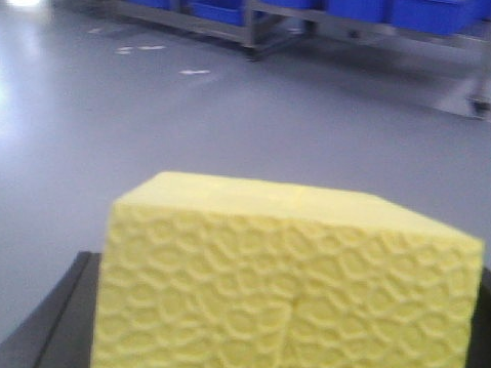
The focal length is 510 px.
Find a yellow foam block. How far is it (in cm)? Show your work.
Position in the image: (249, 295)
Endpoints: (100, 287), (469, 324)
Apparent size = √((469 - 100)² + (324 - 287)²) = 371 px
Physical size ≈ 5.4 cm
Depth = focal length × physical size / apparent size = 510 × 5.4 / 371 = 7.4 cm
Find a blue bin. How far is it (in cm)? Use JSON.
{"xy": [440, 8], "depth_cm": 227.9}
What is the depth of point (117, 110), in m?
2.575
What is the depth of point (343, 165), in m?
2.137
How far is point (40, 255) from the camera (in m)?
1.635
